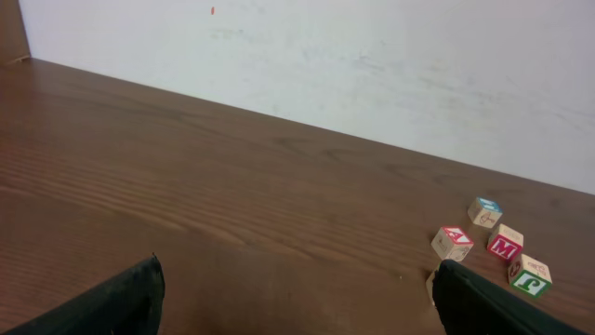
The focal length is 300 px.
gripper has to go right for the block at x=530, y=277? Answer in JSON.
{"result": true}
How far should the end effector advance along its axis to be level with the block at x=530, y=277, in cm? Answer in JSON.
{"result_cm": 17.7}
